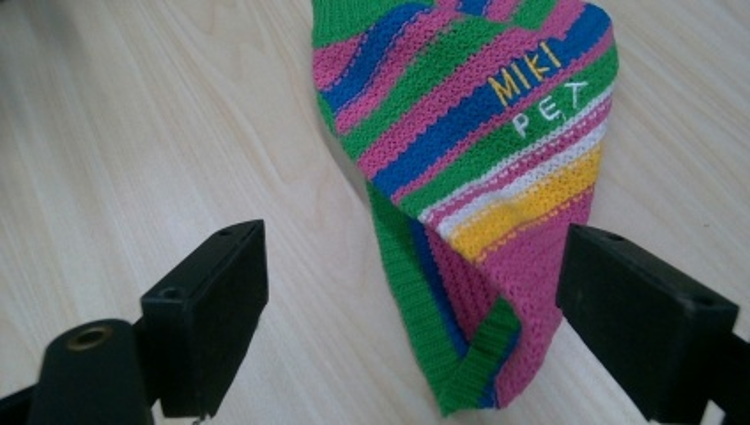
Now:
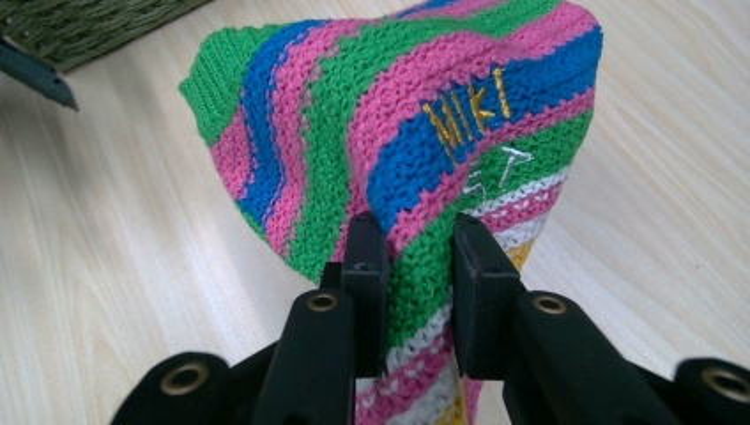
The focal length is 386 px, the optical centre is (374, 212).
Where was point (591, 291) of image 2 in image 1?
hidden
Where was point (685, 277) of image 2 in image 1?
[691, 236]
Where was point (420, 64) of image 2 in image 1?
moved
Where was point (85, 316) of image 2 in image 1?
out of view
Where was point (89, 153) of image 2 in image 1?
out of view
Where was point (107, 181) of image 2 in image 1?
[18, 134]
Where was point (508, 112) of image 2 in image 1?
moved
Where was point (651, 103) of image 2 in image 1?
[654, 38]
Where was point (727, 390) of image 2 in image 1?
on the gripper
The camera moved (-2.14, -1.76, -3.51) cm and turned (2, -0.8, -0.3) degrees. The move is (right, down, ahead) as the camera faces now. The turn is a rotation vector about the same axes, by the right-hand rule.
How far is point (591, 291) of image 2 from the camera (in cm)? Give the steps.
Same point in image 1: hidden, so can't triangulate
Depth by eye ~ 21.4 cm
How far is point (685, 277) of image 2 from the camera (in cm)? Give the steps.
Same point in image 1: (691, 236)
Lens distortion: small
Corrected for the turn = (691, 236) rotated by (-2, 0.8, 0.3) degrees = (701, 252)
Parallax in y = 252 - 277 = -25 px
Pixels from centre = 252 - 212 = 40 px
Depth = (focal length * move down - pixels from centre * move ahead) / parallax = (386 * (-1.76) - 40 * (-3.51)) / (-25) = (-679.36 - (-140.4)) / (-25) = -538.96 / (-25) = 21.6 cm
